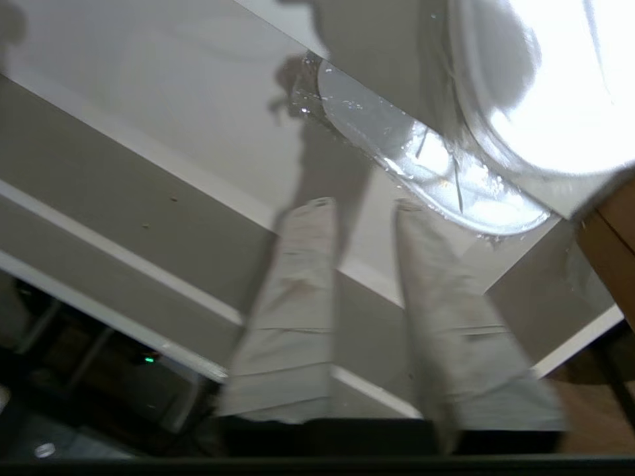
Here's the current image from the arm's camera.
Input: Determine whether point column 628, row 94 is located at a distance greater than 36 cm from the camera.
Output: No.
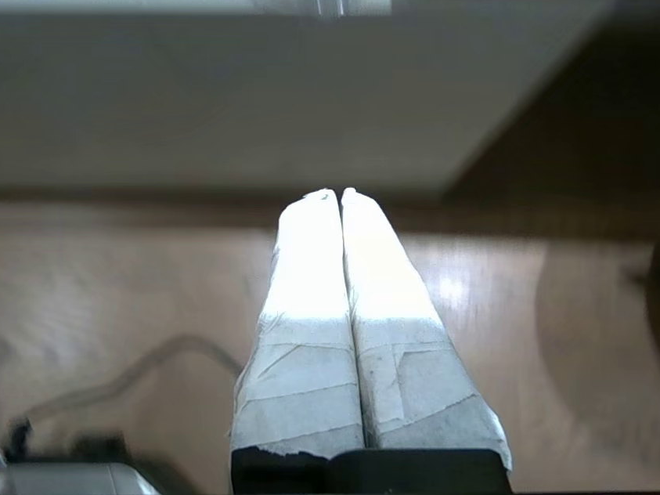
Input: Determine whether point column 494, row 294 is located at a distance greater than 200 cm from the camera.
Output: No.
